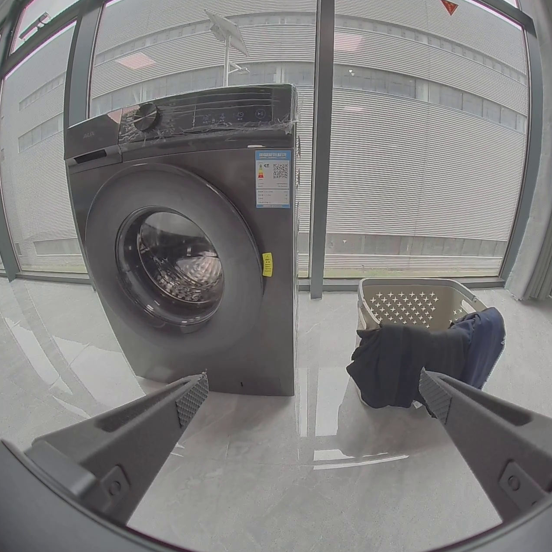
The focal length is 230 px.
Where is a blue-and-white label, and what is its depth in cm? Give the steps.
Position in the image: (272, 165)
Edges: (272, 207), (273, 150)
Apparent size = √((273 - 272)² + (207 - 150)²) = 57 px
Physical size ≈ 10.8 cm
Depth = focal length × physical size / apparent size = 230 × 10.8 / 57 = 43.6 cm
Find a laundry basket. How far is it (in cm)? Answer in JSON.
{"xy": [420, 302], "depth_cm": 74.6}
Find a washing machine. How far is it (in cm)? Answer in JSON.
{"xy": [183, 183], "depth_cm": 38.4}
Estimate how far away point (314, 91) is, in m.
0.883
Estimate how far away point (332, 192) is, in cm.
118.4
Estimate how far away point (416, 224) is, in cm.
127.7
